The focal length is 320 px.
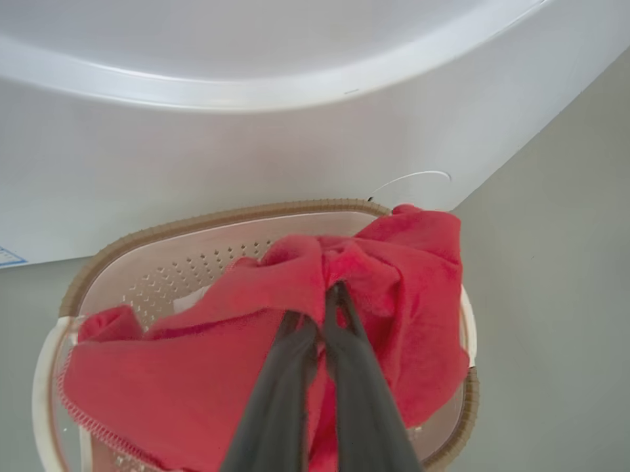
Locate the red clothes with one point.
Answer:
(185, 387)

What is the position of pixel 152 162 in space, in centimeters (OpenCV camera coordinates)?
(-11.6, -5.2, 23.2)

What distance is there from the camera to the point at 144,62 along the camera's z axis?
6.97 inches

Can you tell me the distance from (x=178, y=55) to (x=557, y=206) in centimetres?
56.0

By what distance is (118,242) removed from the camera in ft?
0.763

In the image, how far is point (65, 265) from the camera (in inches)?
13.22

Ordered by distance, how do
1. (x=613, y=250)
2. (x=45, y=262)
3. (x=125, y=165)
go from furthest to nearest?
1. (x=613, y=250)
2. (x=45, y=262)
3. (x=125, y=165)

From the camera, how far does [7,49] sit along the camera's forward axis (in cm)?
14.7

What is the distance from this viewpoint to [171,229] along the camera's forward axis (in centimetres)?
24.1

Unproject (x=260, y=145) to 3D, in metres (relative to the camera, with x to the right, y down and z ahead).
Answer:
(-0.041, -0.068, 0.242)

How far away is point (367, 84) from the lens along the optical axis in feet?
0.685

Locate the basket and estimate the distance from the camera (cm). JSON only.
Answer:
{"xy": [224, 219], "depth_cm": 25.1}

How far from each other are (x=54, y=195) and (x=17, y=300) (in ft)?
0.506

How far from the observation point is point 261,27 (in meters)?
0.177

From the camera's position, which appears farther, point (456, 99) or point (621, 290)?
point (621, 290)

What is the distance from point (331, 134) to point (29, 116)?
0.185 m

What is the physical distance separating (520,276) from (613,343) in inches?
6.08

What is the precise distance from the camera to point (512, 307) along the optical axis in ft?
1.321

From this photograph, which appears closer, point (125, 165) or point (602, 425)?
point (125, 165)
